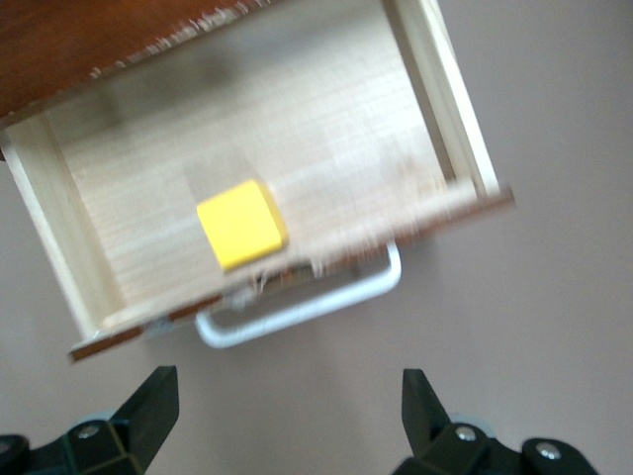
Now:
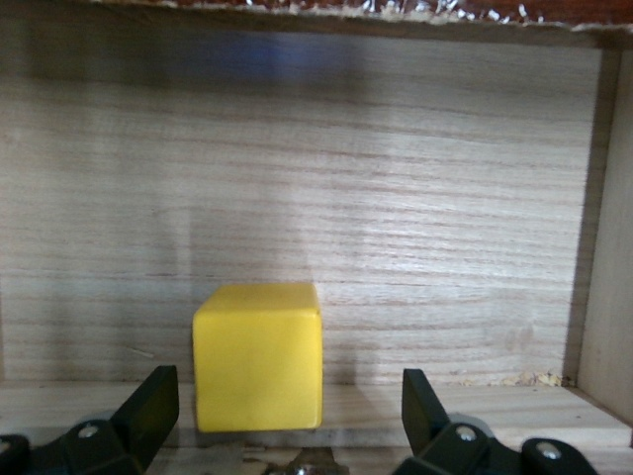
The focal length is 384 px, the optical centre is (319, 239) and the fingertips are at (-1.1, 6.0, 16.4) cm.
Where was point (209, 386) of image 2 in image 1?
[216, 242]
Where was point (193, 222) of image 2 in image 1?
[188, 177]
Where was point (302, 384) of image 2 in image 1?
[263, 222]
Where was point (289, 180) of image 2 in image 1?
[227, 133]
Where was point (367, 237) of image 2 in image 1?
[283, 143]
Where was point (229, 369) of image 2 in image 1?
[223, 229]
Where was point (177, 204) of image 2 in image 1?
[175, 171]
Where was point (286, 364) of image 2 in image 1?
[250, 215]
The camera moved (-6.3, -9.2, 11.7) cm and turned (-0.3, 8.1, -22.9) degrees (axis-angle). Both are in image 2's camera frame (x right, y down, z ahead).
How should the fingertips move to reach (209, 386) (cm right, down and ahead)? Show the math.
Match in image 1: (216, 242)
Lens distortion: small
Corrected for the turn = (216, 242) rotated by (0.3, -8.1, 22.9) degrees = (164, 187)
Parallax in y = 187 − 386 = -199 px
Pixels from centre = 187 − 239 = -52 px
Depth = (focal length × move down − pixels from centre × move ahead) ÷ parallax = (384 × (-9.2) − (-52) × 11.7) ÷ (-199) = (-3532.8 − (-608.4)) ÷ (-199) = -2924.4 ÷ (-199) = 14.7 cm
Right of the camera = (x − centre x) × depth ÷ focal length = (209 − 319) × 14.7 ÷ 384 = -4.2 cm
Down from the camera = (y − centre y) × depth ÷ focal length = (386 − 239) × 14.7 ÷ 384 = 5.6 cm
Offset = (right, down, depth) − fingertips = (-4.2, 5.6, 14.7) − (-1.1, 6.0, 16.4) = (-3.1, -0.4, -1.7) cm
Between the fingers? maybe
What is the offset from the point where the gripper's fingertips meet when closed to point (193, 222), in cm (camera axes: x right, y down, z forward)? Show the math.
Match in image 1: (188, 177)
Lens distortion: small
Corrected for the turn = (188, 177) rotated by (0.3, -8.1, 22.9) degrees = (163, 112)
Parallax in y = 112 − 222 = -110 px
Pixels from centre = 112 − 239 = -127 px
Depth = (focal length × move down − pixels from centre × move ahead) ÷ parallax = (384 × (-9.2) − (-127) × 11.7) ÷ (-110) = (-3532.8 − (-1485.9)) ÷ (-110) = -2046.9 ÷ (-110) = 18.6 cm
Right of the camera = (x − centre x) × depth ÷ focal length = (193 − 319) × 18.6 ÷ 384 = -6.1 cm
Down from the camera = (y − centre y) × depth ÷ focal length = (222 − 239) × 18.6 ÷ 384 = -0.8 cm
Offset = (right, down, depth) − fingertips = (-6.1, -0.8, 18.6) − (-1.1, 6.0, 16.4) = (-5.0, -6.8, 2.2) cm
Between the fingers? no
